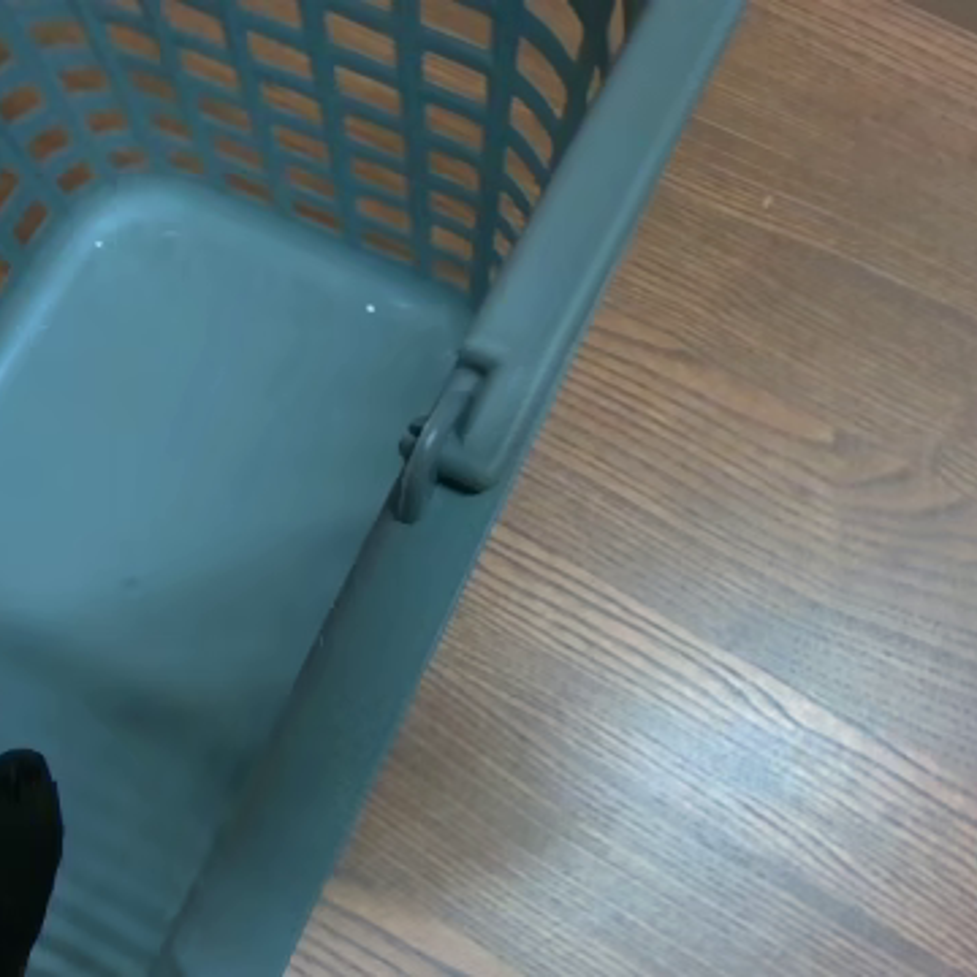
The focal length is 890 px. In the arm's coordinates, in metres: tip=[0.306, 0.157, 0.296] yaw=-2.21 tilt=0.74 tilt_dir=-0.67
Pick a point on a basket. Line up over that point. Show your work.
Basket: at (123, 272)
Spot straight below the gripper: (491, 760)
Offset right in the picture ≈ -0.178 m
Offset up in the picture ≈ 0.221 m
Picture right, in the arm's axes = (cos(yaw), sin(yaw)) = (cos(-2.21), sin(-2.21)) = (-0.597, -0.803)
Picture up, in the arm's axes = (-sin(yaw), cos(yaw)) = (0.803, -0.597)
Move = offset right * picture right + offset up * picture up = -0.178 * (-0.597, -0.803) + 0.221 * (0.803, -0.597) = (0.284, 0.011) m
Target = tip + move = (0.306, 0.157) + (0.284, 0.011) = (0.590, 0.168) m
Length of the move = sqrt(0.284^2 + 0.011^2) = 0.284 m
Already lined up (within 0.02 m)? 0.284 >= 0.02, so no
